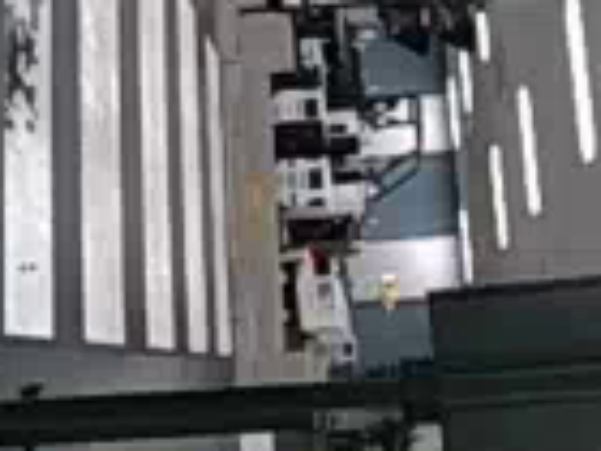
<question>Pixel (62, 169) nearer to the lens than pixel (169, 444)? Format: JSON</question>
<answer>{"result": true}</answer>
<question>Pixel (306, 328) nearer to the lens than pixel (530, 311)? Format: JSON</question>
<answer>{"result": false}</answer>
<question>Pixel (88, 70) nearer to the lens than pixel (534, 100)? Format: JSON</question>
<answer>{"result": true}</answer>
